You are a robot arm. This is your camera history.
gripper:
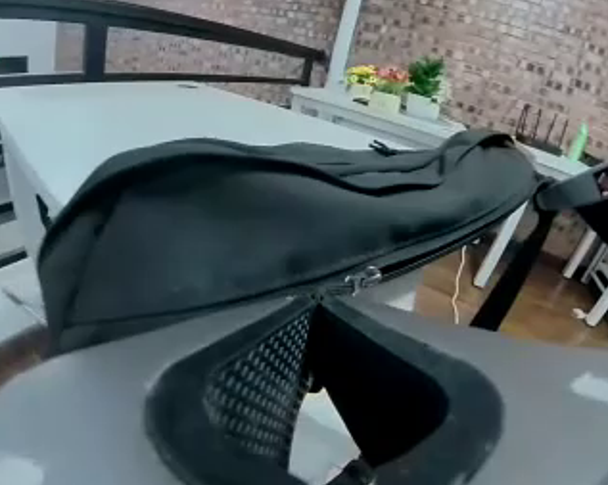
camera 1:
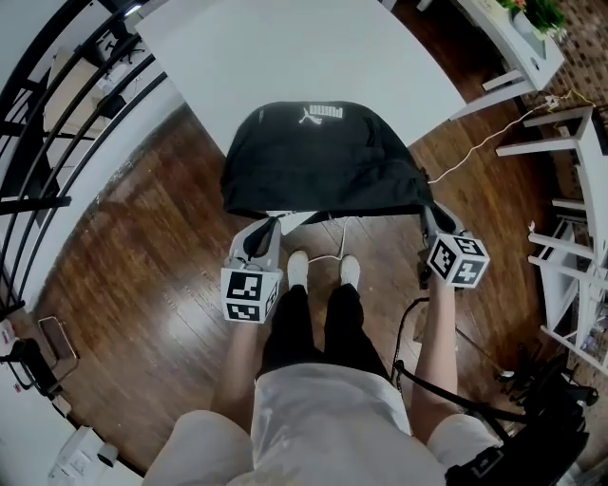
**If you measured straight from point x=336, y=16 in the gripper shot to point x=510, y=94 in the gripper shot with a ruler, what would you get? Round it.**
about 1.3 meters

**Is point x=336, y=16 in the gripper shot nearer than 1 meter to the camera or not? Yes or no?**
no

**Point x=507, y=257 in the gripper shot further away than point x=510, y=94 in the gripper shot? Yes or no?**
yes

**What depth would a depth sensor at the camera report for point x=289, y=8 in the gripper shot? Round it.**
about 1.7 meters

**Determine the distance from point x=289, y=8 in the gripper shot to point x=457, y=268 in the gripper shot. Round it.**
about 2.2 meters

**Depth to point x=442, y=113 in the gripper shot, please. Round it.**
about 1.6 meters

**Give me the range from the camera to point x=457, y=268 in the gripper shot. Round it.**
about 1.6 meters

